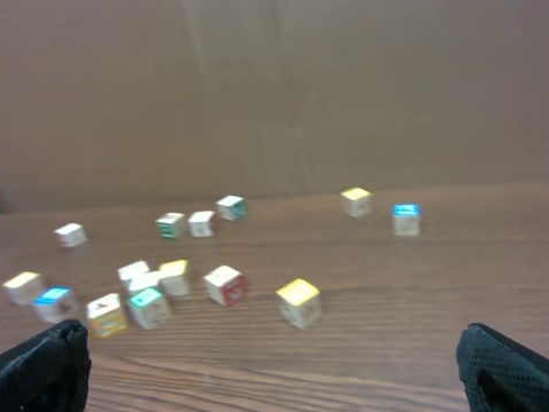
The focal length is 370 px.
- Teleop check — nudging the hand 300 mm forward, would it still be short of the X-marked cube at (105, 319)?
A) Yes
B) No
- B
- In this picture, the yellow-faced cube at (299, 296) is left of the gripper or right?
A) right
B) left
- A
- Tell me the along-axis distance from the gripper's tips to the yellow-faced cube at (299, 296).
A) 543 mm
B) 214 mm
C) 341 mm
- B
